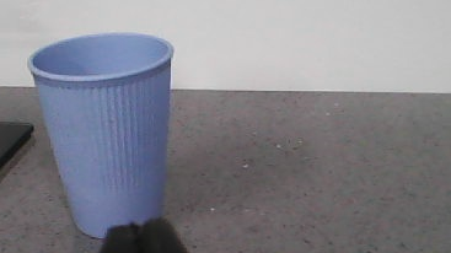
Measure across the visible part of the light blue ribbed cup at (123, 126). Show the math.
Physical size ≈ 6.8 cm
Opposite edges: (53, 147), (169, 113)
Size in the image = √((169 − 53)² + (147 − 113)²) = 121 px
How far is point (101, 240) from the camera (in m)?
0.359
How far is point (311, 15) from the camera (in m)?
0.530
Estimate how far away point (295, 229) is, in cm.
35.5
